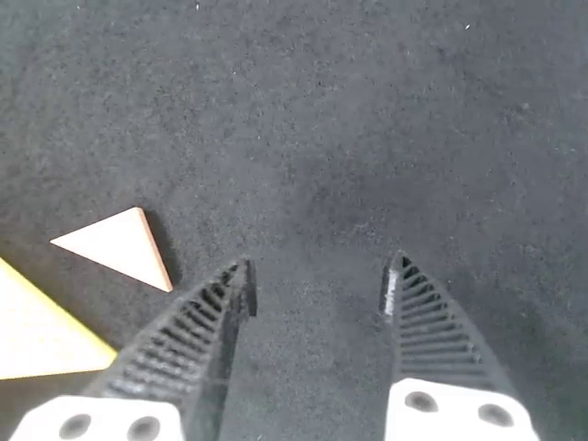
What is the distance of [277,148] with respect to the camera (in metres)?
0.17

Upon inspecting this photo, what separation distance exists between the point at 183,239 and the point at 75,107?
0.07m

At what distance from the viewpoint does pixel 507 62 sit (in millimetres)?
168

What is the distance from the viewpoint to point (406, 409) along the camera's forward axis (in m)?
0.07

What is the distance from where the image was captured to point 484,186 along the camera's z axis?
0.17m

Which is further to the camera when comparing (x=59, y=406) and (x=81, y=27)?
(x=81, y=27)

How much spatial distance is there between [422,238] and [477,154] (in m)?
0.04

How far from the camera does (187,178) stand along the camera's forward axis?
0.17 metres

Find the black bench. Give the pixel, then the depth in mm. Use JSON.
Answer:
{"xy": [367, 109], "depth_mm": 168}

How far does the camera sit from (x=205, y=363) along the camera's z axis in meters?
0.09

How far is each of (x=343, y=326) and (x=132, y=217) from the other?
0.09 m

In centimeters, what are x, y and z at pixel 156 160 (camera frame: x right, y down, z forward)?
(-5.3, -2.2, 16.9)

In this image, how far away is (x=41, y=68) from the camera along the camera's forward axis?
171 mm

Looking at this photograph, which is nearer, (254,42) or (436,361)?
(436,361)

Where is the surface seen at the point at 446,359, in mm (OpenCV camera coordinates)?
(33, 31, 88)

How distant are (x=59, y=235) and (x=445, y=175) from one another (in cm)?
15.7

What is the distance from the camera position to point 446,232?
16.7cm
